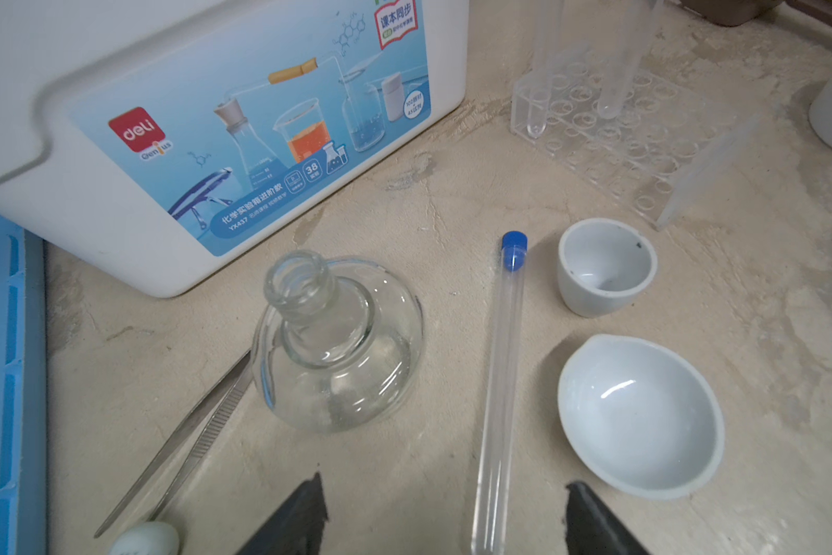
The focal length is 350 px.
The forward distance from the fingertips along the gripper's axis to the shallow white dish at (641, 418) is 2.3 inches.
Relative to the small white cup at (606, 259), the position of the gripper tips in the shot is lower.
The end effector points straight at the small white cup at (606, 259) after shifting 3.6 inches right and 0.8 inches up.
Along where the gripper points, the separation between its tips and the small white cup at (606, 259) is 4.7 inches.
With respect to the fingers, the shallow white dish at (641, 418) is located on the right.
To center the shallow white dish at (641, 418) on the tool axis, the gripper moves 3.6 inches right and 1.1 inches down.
